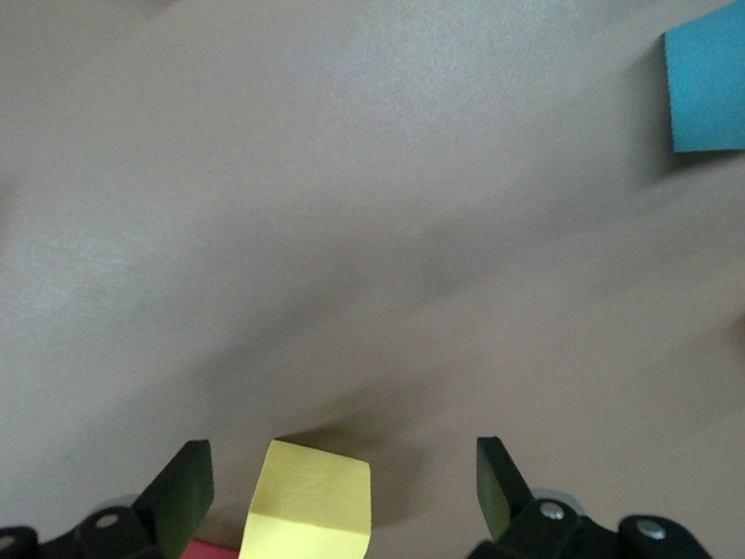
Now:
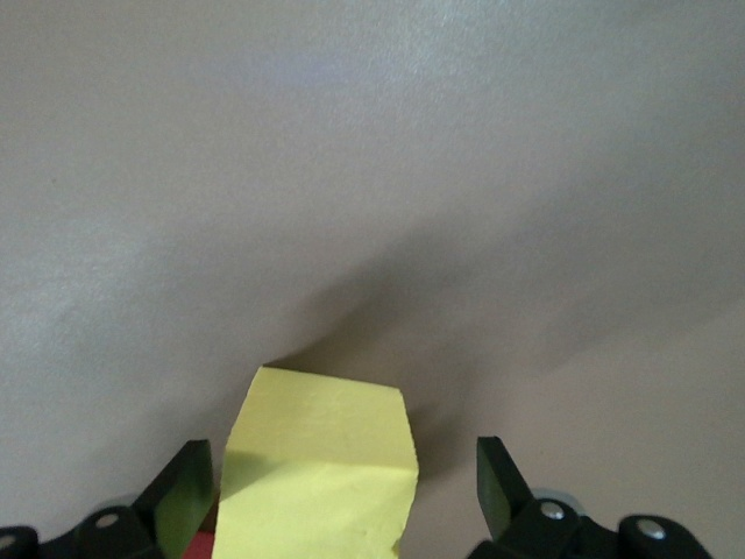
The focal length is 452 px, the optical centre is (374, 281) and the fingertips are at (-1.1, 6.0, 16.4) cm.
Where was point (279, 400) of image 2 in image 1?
[285, 470]
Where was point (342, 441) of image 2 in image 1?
[324, 509]
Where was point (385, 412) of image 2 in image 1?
[356, 485]
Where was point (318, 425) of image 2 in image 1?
[309, 494]
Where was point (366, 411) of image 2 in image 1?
[342, 483]
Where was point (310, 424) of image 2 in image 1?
[304, 493]
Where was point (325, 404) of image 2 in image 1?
[315, 476]
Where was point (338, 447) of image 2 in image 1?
[320, 514]
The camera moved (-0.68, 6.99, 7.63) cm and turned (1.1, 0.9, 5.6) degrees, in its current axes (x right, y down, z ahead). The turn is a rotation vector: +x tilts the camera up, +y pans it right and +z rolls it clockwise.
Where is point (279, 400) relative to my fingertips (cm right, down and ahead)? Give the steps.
Match in image 1: (285, 470)
Lens distortion: small
With the camera's turn undone = (285, 470) rotated by (-1.1, -0.9, -5.6) degrees = (296, 489)
Shift in y = 489 - 400 = 89 px
Pixels from centre = 489 - 281 = 208 px
Depth = (focal length * move down - pixels from centre * move ahead) / shift = (452 * 6.99 - 208 * 7.63) / 89 = (3159.48 - 1587.04) / 89 = 1572.44 / 89 = 17.7 cm
Right of the camera = (x - centre x) * depth / focal length = (279 - 374) * 17.7 / 452 = -3.7 cm
Down from the camera = (y - centre y) * depth / focal length = (400 - 281) * 17.7 / 452 = 4.7 cm
From the fingertips = (right, down, depth) - fingertips = (-3.7, 4.7, 17.7) - (-1.1, 6.0, 16.4) = (-2.6, -1.3, 1.3) cm
Between the fingers? maybe
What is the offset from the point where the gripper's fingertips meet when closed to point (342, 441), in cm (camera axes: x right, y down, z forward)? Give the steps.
Match in image 1: (324, 509)
Lens distortion: small
With the camera's turn undone = (324, 509) rotated by (-1.1, -0.9, -5.6) degrees = (339, 525)
Shift in y = 525 - 441 = 84 px
Pixels from centre = 525 - 281 = 244 px
Depth = (focal length * move down - pixels from centre * move ahead) / shift = (452 * 6.99 - 244 * 7.63) / 84 = (3159.48 - 1861.72) / 84 = 1297.76 / 84 = 15.4 cm
Right of the camera = (x - centre x) * depth / focal length = (342 - 374) * 15.4 / 452 = -1.1 cm
Down from the camera = (y - centre y) * depth / focal length = (441 - 281) * 15.4 / 452 = 5.5 cm
From the fingertips = (right, down, depth) - fingertips = (-1.1, 5.5, 15.4) - (-1.1, 6.0, 16.4) = (0.0, -0.5, -1.0) cm
Between the fingers? yes
